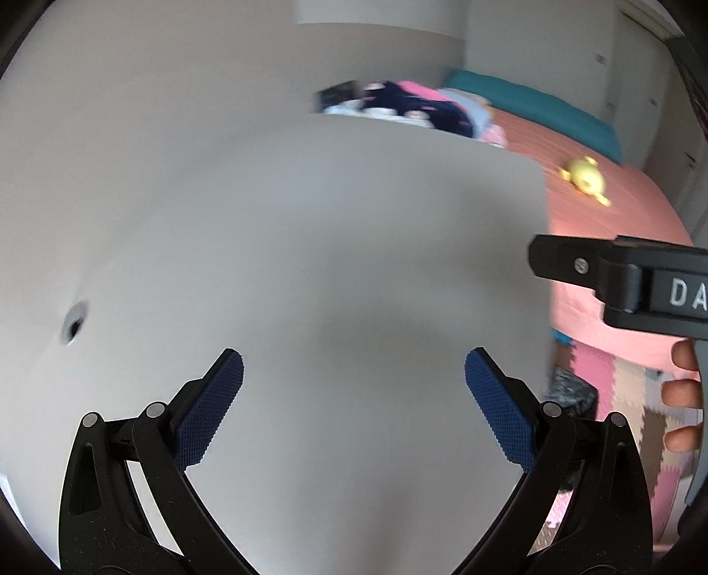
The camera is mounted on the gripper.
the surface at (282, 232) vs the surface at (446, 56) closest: the surface at (282, 232)
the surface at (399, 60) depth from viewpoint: 0.772 m
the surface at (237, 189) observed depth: 0.324 m
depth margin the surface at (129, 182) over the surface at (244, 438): 0.113 m
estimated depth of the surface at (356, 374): 0.174 m
